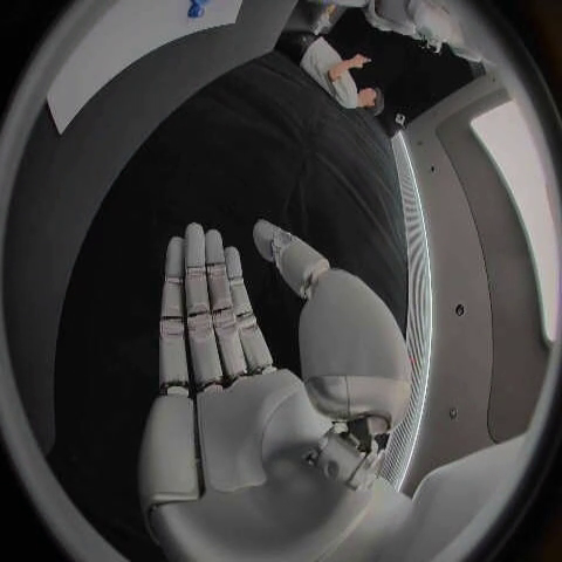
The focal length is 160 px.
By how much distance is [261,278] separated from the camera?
0.539 meters

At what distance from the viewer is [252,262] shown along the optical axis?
1.740 feet

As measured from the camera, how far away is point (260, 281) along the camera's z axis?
53.7cm

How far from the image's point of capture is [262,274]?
540 millimetres
